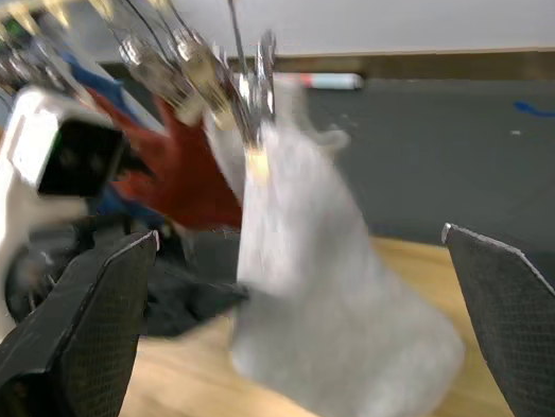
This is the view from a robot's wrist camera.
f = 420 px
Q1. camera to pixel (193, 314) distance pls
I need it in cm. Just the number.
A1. 15.0

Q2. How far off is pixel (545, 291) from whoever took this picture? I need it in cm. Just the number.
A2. 7.1

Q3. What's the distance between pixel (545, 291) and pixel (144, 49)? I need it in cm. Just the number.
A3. 15.9

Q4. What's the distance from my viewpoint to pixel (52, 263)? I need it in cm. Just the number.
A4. 17.3

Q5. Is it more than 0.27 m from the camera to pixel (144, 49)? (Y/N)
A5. N

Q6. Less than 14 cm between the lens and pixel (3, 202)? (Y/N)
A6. N

